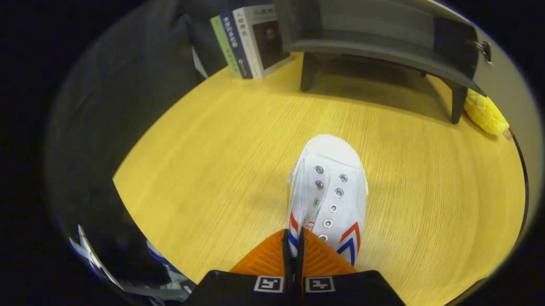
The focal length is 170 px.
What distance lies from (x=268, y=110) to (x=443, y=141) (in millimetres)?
331

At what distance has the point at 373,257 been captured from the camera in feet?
0.425

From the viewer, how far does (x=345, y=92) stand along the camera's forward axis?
31.2 centimetres

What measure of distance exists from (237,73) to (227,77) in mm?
75

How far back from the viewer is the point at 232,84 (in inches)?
17.48

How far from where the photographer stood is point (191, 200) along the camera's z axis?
0.230 m

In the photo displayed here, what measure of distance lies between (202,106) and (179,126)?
83 mm

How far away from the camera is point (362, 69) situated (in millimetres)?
366

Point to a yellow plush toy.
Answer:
(486, 112)

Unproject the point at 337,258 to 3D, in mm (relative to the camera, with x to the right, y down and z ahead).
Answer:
(40, 78, 84)

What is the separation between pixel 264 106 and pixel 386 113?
23.4 cm

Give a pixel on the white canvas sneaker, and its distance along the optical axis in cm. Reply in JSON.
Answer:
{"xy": [329, 194], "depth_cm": 13.7}

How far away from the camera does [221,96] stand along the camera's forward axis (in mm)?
409

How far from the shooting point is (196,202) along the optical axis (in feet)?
0.743

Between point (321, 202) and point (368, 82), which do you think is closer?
point (321, 202)

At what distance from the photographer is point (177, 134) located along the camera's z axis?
350 mm

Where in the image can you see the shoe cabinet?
[375, 28]

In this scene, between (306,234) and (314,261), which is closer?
(314,261)

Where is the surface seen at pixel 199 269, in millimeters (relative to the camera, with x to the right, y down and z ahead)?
(-106, 171, 159)

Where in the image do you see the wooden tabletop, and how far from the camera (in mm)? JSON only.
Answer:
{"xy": [209, 169], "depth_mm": 260}

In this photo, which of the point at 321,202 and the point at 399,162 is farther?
the point at 399,162
